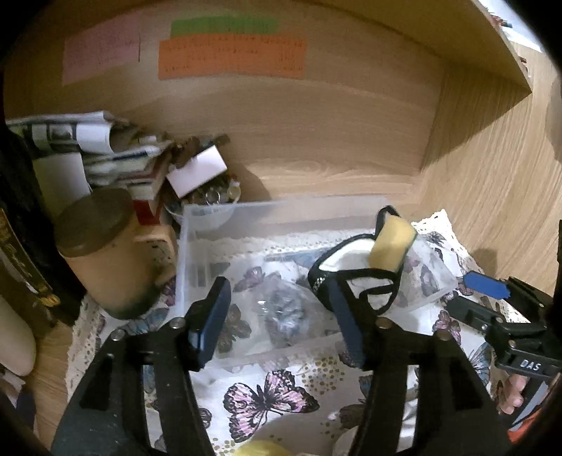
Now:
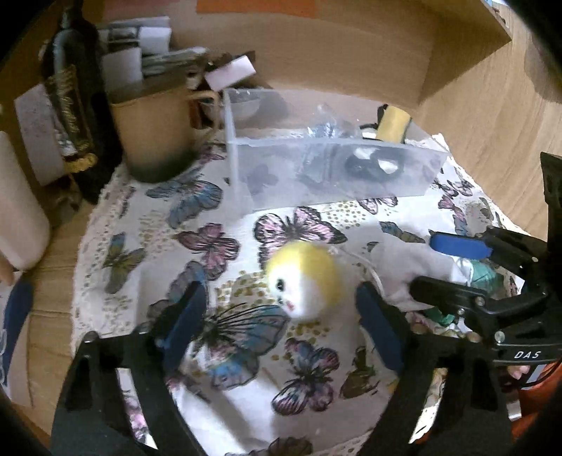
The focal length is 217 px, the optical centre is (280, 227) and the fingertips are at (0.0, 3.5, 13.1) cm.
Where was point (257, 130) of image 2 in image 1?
[231, 241]
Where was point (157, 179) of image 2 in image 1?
[124, 317]
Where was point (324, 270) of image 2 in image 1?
out of view
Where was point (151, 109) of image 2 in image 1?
[98, 265]
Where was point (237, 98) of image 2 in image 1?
[202, 212]
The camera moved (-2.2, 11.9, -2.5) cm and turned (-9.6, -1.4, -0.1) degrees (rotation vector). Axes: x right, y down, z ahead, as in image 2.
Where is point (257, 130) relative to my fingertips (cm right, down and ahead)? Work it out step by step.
In image 1: (231, 241)
Lens distortion: too large to triangulate
Depth ≈ 30.0 cm
Right of the camera ≈ -3.4 cm
Down from the camera ≈ -14.5 cm
From the fingertips = (right, down, depth) − fingertips = (-3.4, -14.5, 30.0) − (0.0, 3.5, 13.1) = (-3.4, -18.0, 16.9) cm
Between the fingers? no
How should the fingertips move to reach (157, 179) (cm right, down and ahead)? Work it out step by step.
In image 1: (124, 317)
Lens distortion: too large to triangulate
Depth ≈ 21.1 cm
Right of the camera ≈ -13.8 cm
Down from the camera ≈ -5.4 cm
From the fingertips = (right, down, depth) − fingertips = (-13.8, -5.4, 21.1) − (0.0, 3.5, 13.1) = (-13.8, -8.9, 8.0) cm
Between the fingers? no
